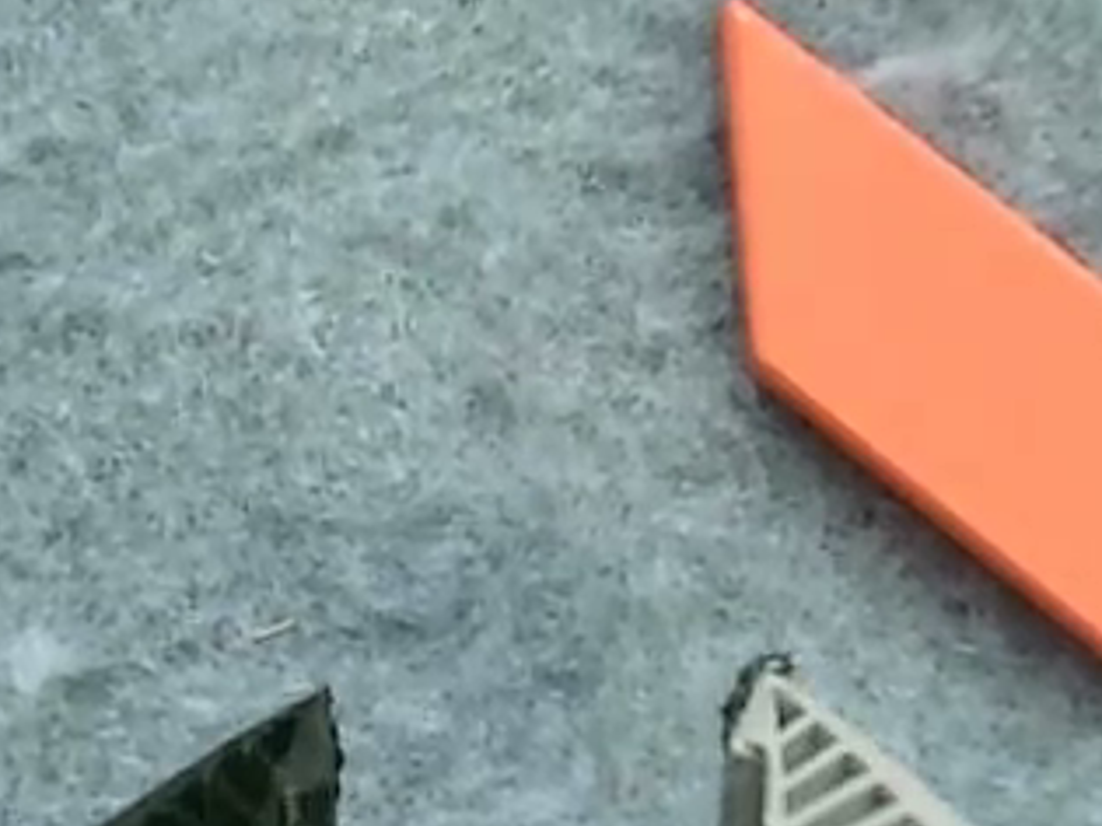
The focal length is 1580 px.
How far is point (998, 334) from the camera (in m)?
0.142
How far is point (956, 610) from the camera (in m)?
0.150
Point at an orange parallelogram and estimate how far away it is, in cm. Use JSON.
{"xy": [953, 334], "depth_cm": 14.3}
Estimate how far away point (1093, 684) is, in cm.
14.9
